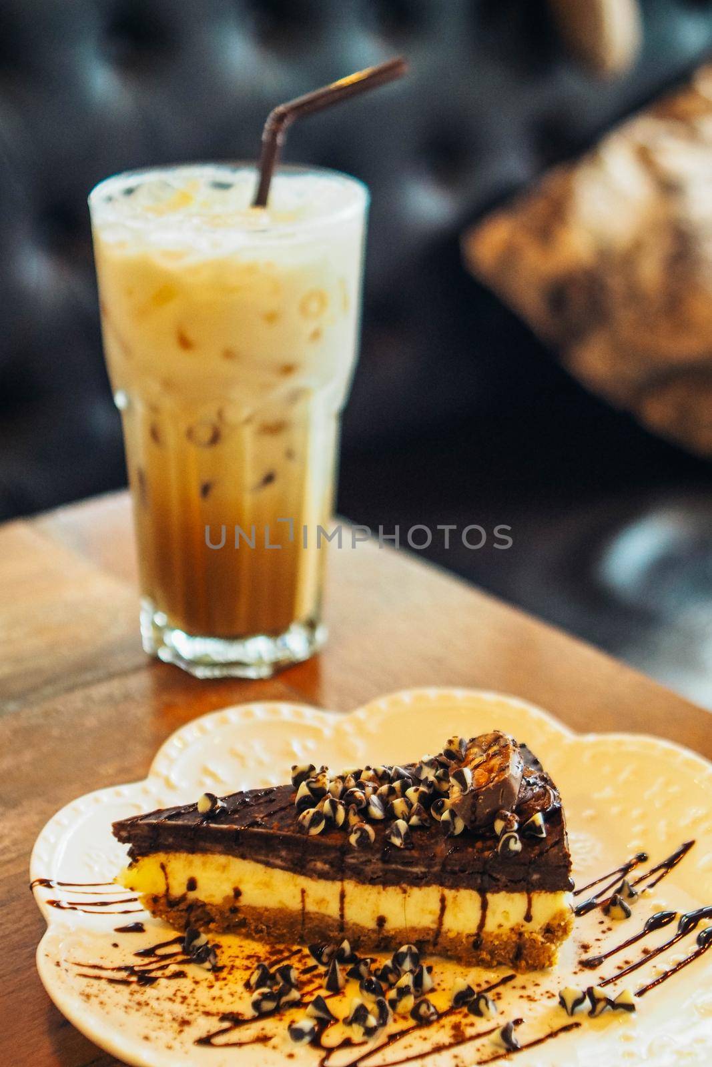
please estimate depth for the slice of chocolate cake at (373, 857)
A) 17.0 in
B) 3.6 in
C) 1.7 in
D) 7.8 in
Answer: A
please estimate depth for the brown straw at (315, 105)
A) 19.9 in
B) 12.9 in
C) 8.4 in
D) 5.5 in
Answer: A
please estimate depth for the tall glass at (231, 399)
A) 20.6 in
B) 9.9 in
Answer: A
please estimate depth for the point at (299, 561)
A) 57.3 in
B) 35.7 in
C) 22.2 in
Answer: C
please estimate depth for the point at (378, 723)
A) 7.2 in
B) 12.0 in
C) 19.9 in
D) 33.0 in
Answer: C
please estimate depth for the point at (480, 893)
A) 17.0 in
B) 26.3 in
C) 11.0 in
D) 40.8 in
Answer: A
